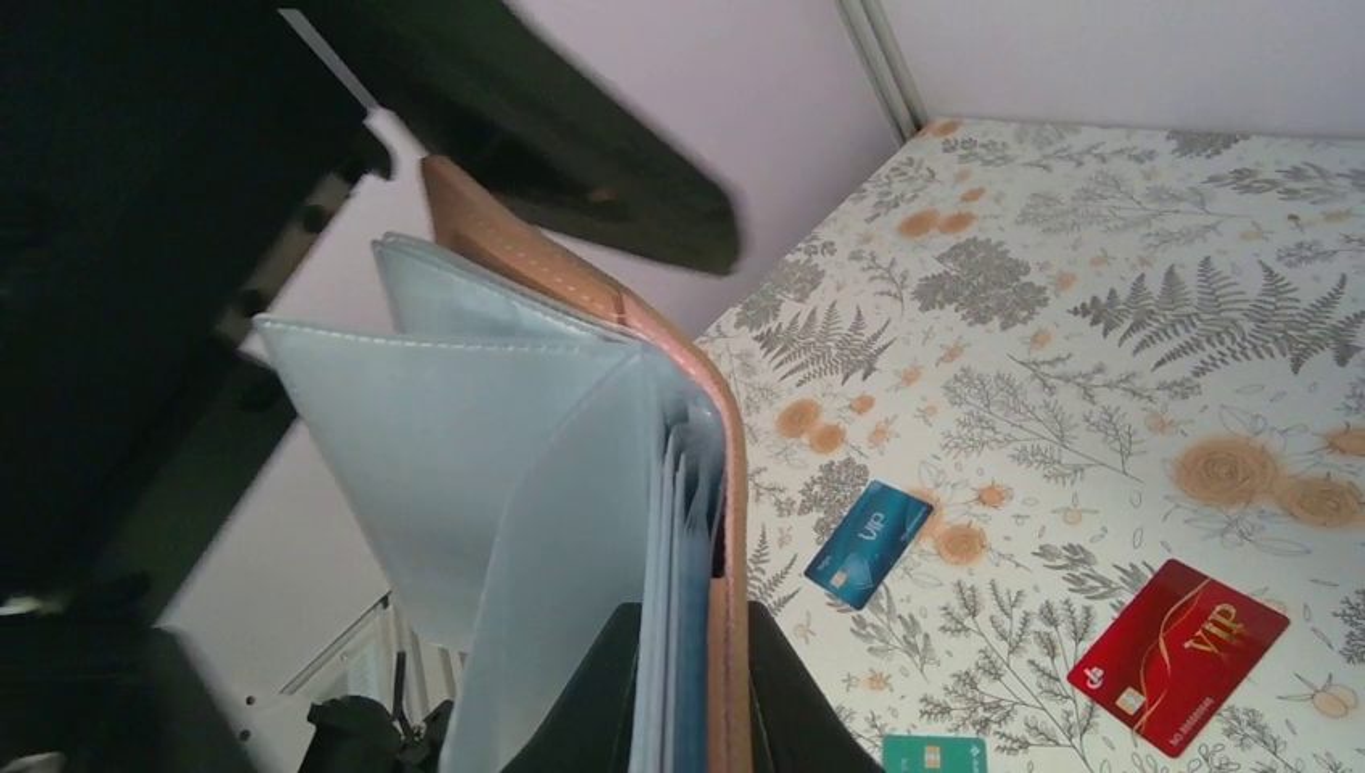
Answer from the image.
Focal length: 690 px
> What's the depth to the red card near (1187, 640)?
329 mm
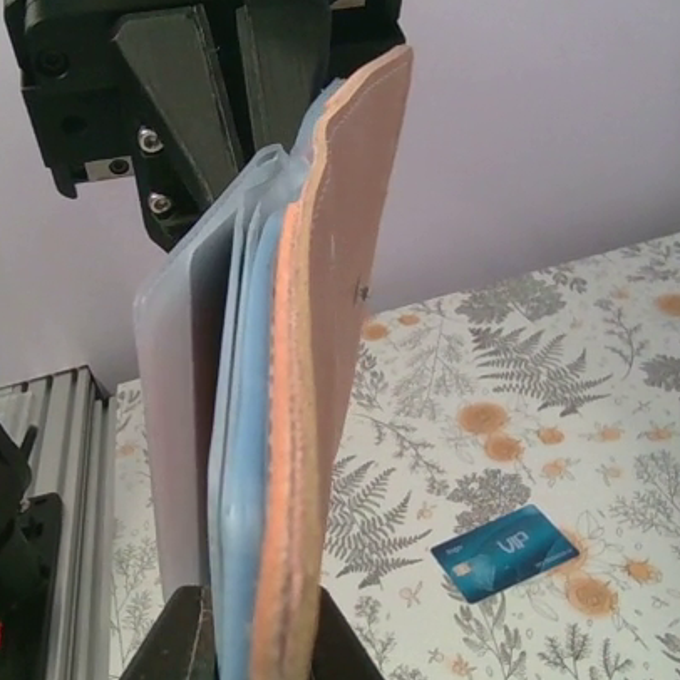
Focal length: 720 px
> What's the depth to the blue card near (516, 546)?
500 mm
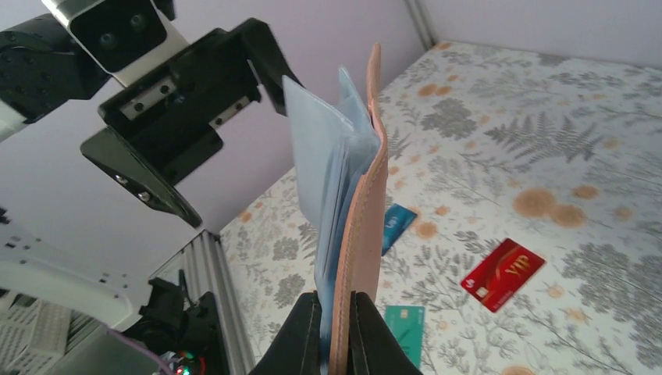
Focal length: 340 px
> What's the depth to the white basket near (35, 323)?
800 mm
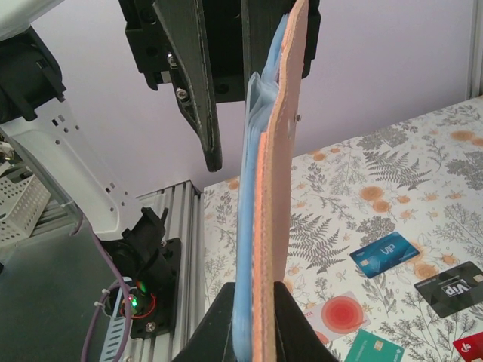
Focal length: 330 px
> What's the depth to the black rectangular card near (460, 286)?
409 mm
